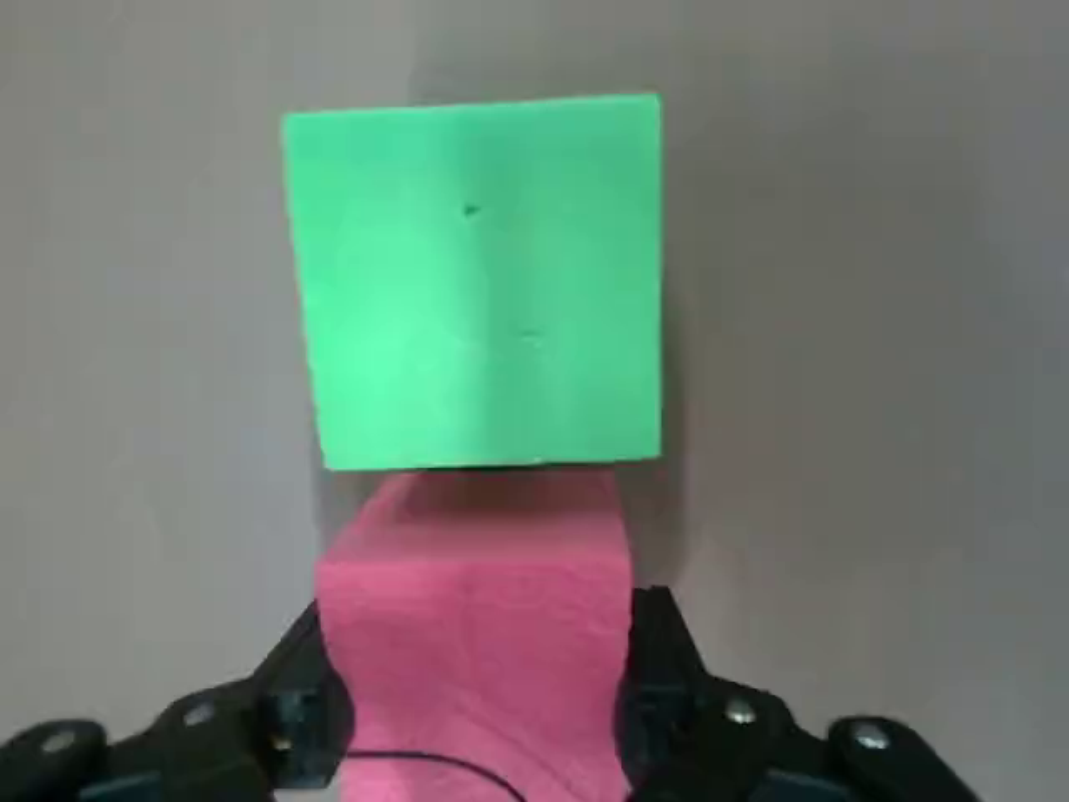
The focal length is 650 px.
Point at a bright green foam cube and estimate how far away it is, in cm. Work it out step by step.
Position in the image: (476, 243)
Opposite edges: (470, 105), (490, 465)
Apparent size = sqrt((490 - 470)^2 + (465 - 105)^2) = 361 px
Real size ≈ 6.0 cm
Depth = focal length * real size / apparent size = 650 * 6.0 / 361 = 10.8 cm
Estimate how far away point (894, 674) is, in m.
0.182
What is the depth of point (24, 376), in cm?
17.0
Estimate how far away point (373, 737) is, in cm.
11.6
